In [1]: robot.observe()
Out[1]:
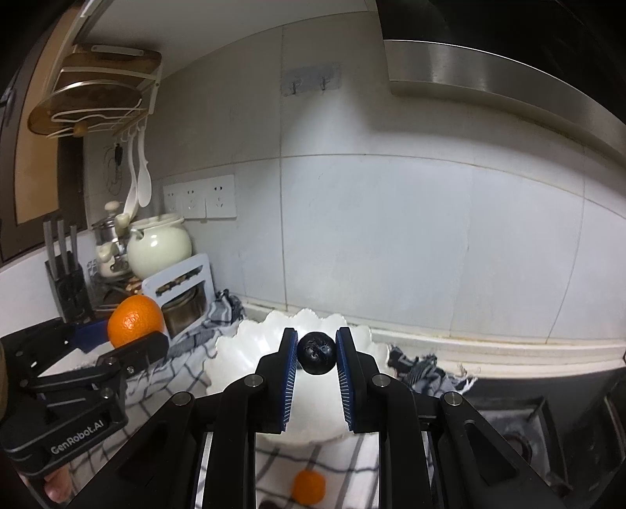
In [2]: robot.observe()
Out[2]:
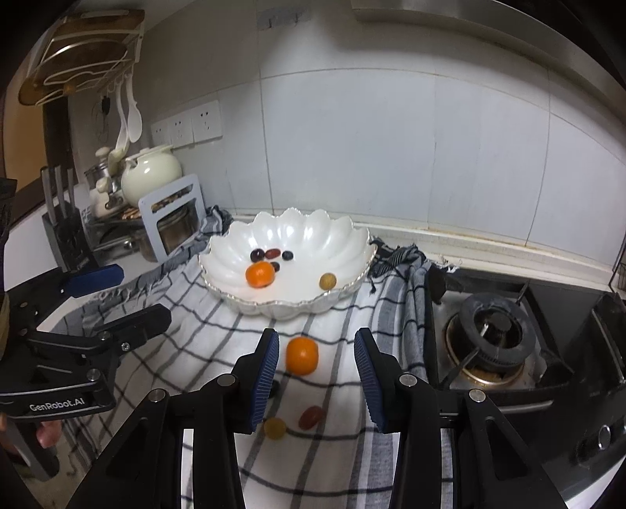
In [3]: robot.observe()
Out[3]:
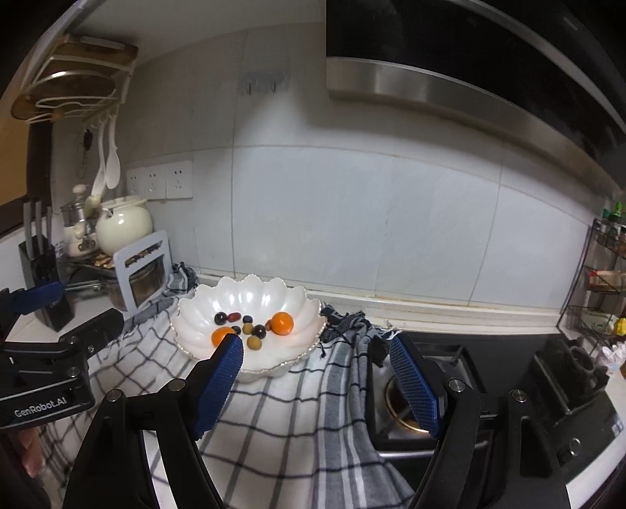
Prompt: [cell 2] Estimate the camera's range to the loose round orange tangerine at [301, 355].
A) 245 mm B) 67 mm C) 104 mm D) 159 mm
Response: A) 245 mm

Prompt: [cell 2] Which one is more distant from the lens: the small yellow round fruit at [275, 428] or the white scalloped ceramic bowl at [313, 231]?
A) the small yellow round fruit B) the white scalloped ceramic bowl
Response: B) the white scalloped ceramic bowl

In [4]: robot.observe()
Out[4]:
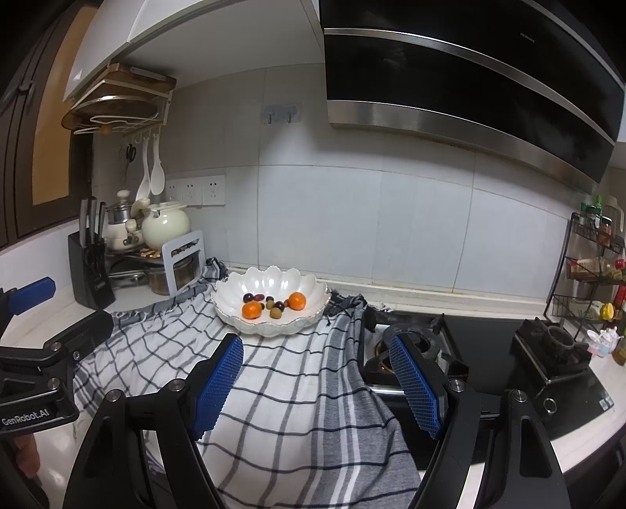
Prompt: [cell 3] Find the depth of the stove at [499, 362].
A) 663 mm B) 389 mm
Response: B) 389 mm

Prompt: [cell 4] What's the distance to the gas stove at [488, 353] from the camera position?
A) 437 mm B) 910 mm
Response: A) 437 mm

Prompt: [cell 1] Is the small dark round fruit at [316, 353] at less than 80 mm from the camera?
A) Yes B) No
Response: B) No

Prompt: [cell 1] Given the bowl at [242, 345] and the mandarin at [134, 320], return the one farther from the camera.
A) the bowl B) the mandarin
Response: A) the bowl

